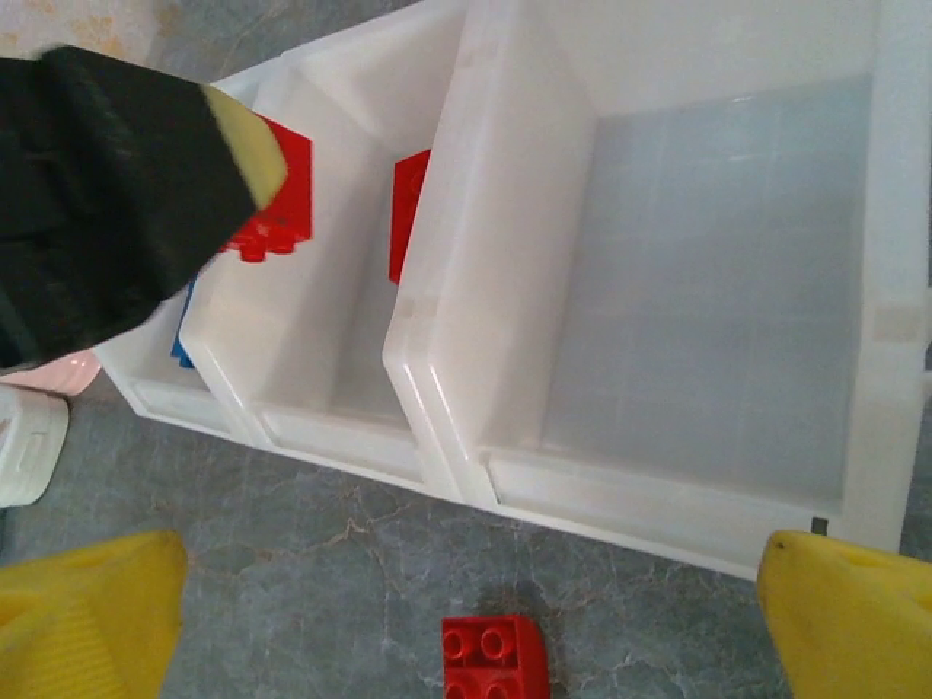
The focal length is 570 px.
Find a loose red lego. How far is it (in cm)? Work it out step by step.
Location: (495, 658)
Edge pixels: (443, 656), (546, 656)
Apparent size = 546 - 443 = 103 px
Actual size ≈ 3.6 cm
Depth = focal length × actual size / apparent size = 570 × 3.6 / 103 = 19.9 cm
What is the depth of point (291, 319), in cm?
26.9
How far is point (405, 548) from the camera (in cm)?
24.5
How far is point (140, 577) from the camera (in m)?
0.08
